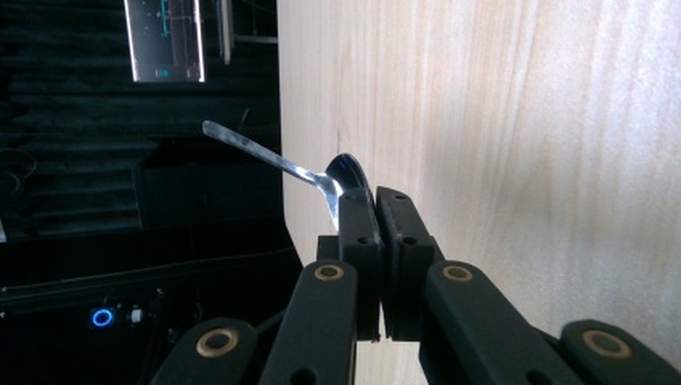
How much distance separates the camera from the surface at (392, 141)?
Around 18.7 centimetres

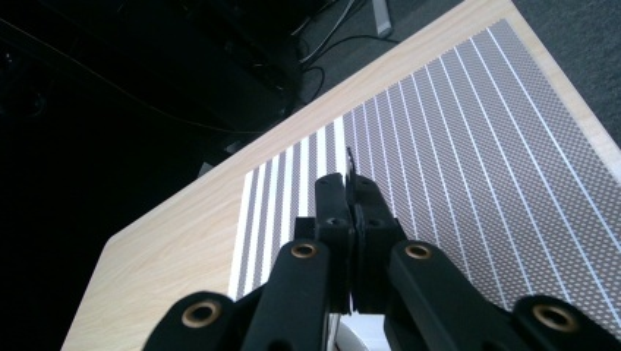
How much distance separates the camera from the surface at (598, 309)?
Around 13.4 centimetres

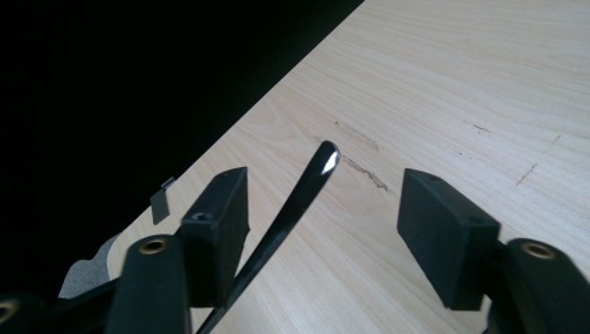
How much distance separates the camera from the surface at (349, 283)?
Around 21.2 centimetres

